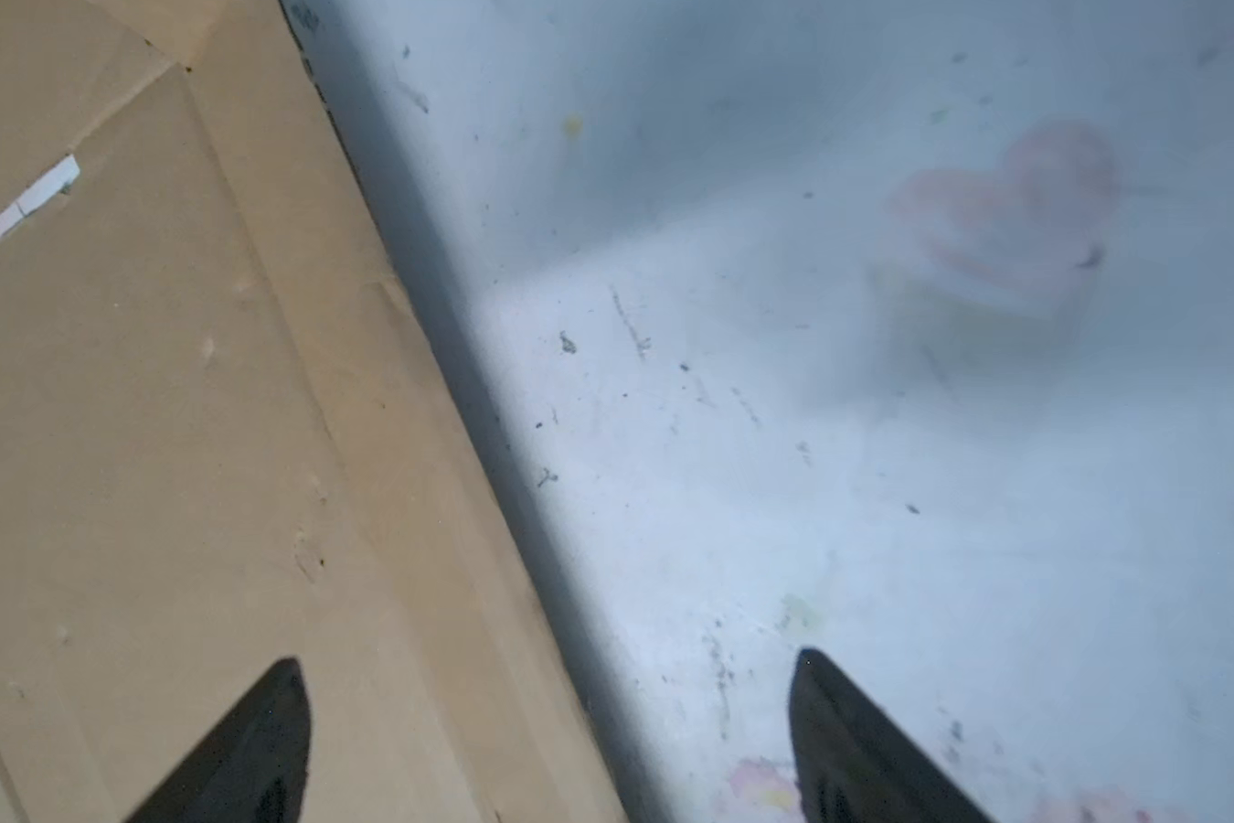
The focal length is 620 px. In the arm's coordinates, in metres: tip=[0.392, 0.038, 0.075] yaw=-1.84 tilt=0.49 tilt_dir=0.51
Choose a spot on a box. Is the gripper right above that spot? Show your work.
Box: at (28, 470)
Going straight down, the gripper lands at: (619, 525)
Gap right in the picture ≈ -0.201 m
Gap up in the picture ≈ -0.007 m, ignoring height (the point only appears above the landing spot because of the viewpoint)
Picture right, in the arm's axes = (cos(yaw), sin(yaw)) = (cos(-1.84), sin(-1.84)) = (-0.266, -0.964)
Picture up, in the arm's axes = (-sin(yaw), cos(yaw)) = (0.964, -0.266)
Move = gap right × picture right + gap up × picture up = -0.201 × (-0.266, -0.964) + (-0.007) × (0.964, -0.266) = (0.047, 0.196) m
Goal = tip + move = (0.392, 0.038) + (0.047, 0.196) = (0.439, 0.234) m
Distance to move = √(0.047² + 0.196²) = 0.202 m
Lined up (within 0.02 m)? 0.202 ≥ 0.02, so no
